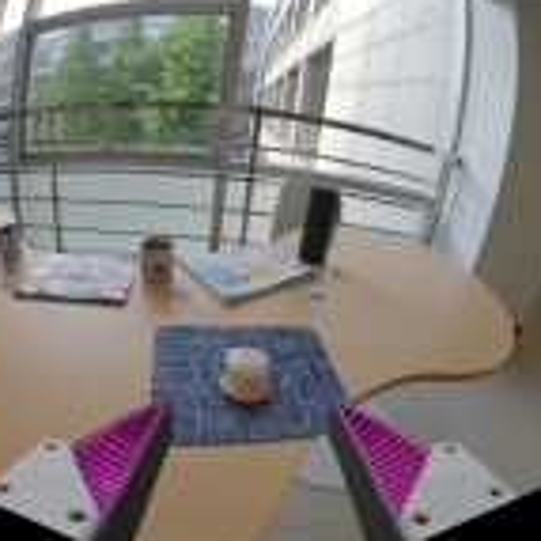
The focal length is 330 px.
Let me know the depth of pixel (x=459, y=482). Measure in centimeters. 7.3
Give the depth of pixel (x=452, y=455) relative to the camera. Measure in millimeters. 89
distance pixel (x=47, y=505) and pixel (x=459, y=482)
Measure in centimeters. 12.0
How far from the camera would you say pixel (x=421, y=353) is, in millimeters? 624
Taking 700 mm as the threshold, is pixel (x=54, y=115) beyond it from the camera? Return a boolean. True
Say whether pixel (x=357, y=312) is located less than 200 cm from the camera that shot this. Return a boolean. True
